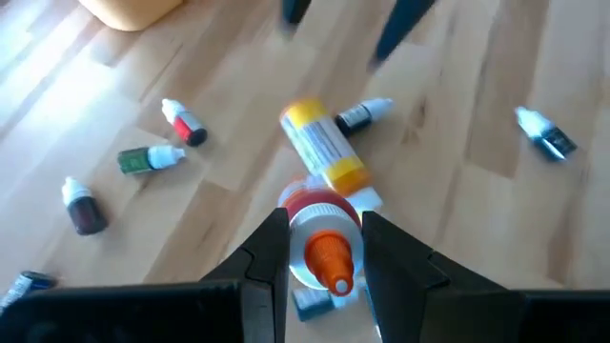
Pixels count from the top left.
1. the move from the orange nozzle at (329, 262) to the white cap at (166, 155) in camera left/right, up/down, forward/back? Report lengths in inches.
4.5 in left, 1.5 in up, 5.8 in forward
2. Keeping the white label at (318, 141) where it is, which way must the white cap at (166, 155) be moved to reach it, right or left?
right
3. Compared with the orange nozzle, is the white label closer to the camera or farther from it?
farther
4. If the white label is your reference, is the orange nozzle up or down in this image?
down
